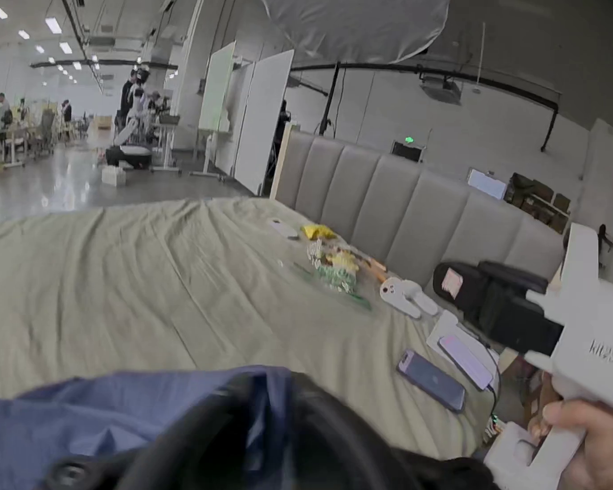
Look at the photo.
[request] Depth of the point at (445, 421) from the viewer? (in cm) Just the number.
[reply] 33.1
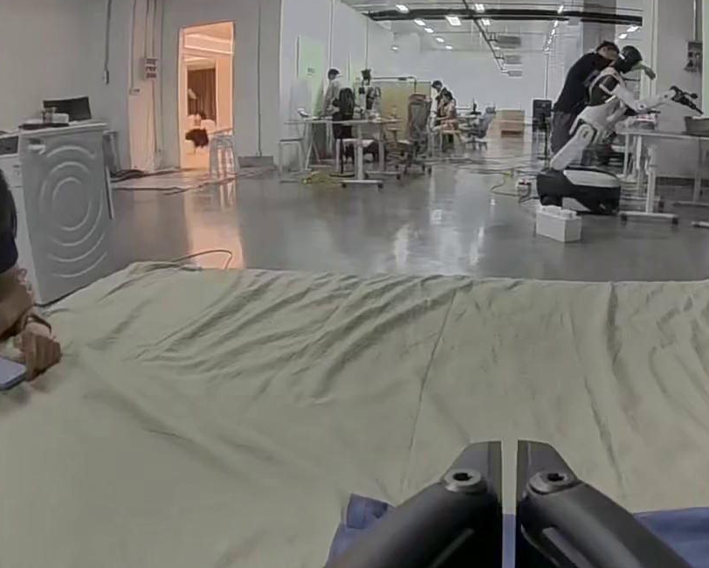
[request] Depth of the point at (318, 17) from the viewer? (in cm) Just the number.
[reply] 717.9
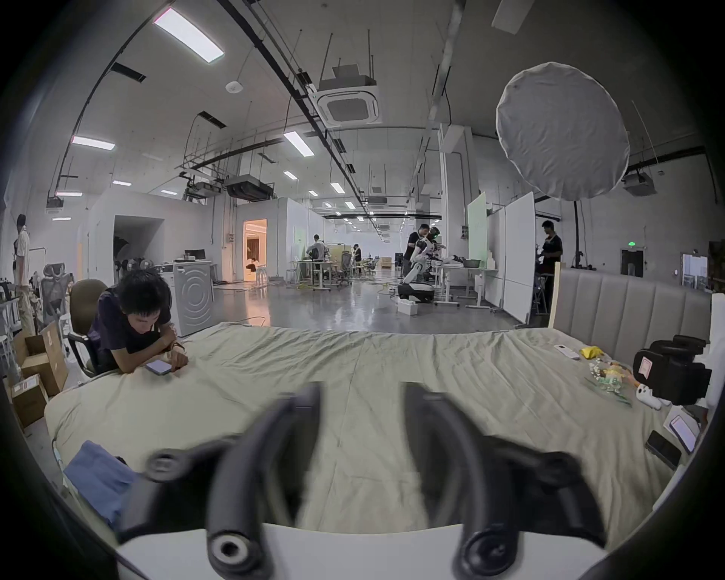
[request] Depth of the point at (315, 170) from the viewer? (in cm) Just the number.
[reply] 692.6
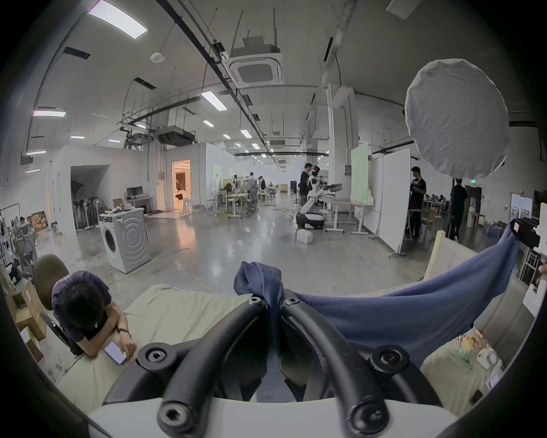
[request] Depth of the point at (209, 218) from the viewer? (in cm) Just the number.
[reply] 519.4
